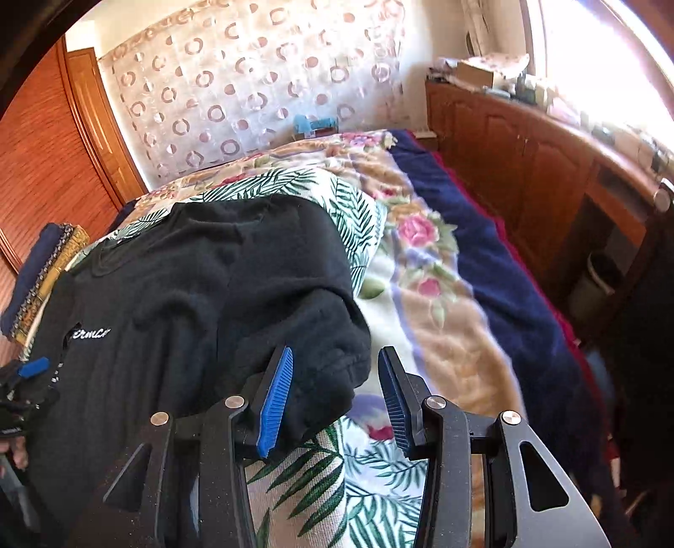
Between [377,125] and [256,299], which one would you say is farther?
[377,125]

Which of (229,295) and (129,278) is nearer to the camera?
(229,295)

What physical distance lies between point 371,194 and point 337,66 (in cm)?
127.6

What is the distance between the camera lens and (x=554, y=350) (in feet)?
1.16

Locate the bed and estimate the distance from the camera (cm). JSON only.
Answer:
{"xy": [442, 303], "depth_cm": 48.4}

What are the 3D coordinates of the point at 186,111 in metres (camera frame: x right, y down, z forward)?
(-1.084, -1.287, 1.359)

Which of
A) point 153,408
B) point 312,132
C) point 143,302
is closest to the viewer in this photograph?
point 153,408

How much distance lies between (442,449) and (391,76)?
1956mm

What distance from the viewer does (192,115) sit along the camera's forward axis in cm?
139.7

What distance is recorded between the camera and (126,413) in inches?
5.38

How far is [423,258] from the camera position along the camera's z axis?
56.5cm

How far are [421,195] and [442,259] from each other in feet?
0.90

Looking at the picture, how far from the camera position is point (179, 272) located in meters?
0.22

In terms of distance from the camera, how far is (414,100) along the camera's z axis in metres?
1.45

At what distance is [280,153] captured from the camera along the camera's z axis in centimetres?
110.1

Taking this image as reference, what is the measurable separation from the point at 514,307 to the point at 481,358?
140 mm

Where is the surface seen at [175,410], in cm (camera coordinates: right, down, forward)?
(-10.8, 8.1, 14.1)

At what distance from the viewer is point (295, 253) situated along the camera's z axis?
0.21 metres
